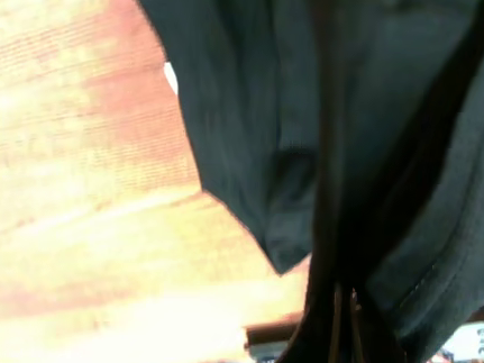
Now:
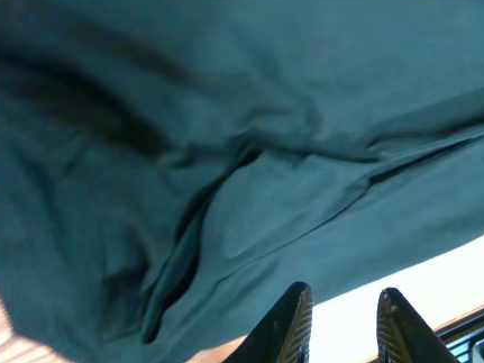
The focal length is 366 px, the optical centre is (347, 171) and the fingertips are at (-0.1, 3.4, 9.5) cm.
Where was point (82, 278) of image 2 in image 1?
[257, 146]
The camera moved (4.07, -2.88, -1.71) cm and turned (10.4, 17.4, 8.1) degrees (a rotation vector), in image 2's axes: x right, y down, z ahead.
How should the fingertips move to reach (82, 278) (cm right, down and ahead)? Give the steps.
Same point in image 1: (257, 146)
Lens distortion: too large to triangulate
Estimated depth ≈ 23.1 cm
Right of the camera ≈ -16.9 cm
Down from the camera ≈ 6.8 cm
Offset = (right, down, depth) - fingertips = (-16.9, 6.8, 23.1) - (-0.1, 3.4, 9.5) = (-16.8, 3.4, 13.6) cm
Between the fingers? no
